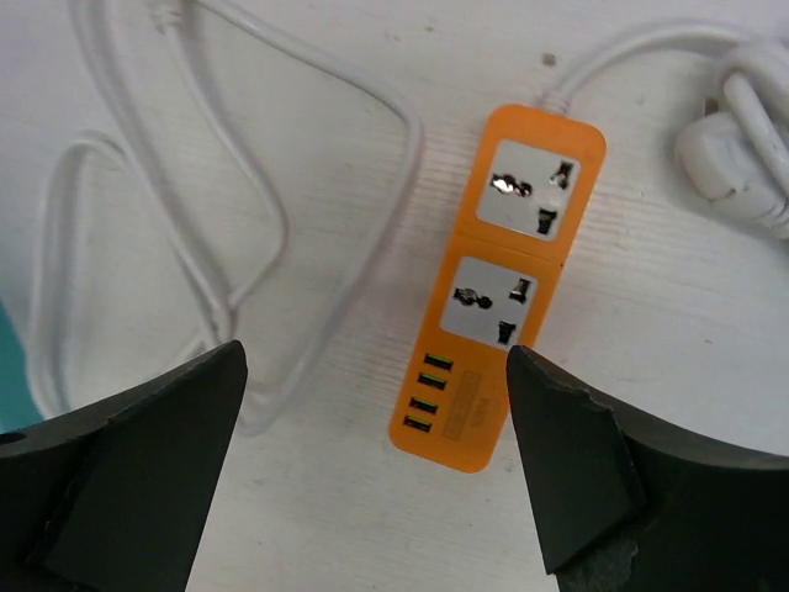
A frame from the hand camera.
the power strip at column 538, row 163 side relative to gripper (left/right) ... Right.
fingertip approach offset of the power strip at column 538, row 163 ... 0.083 m.
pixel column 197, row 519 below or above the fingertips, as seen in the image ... Below.
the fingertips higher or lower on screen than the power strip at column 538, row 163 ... Lower.
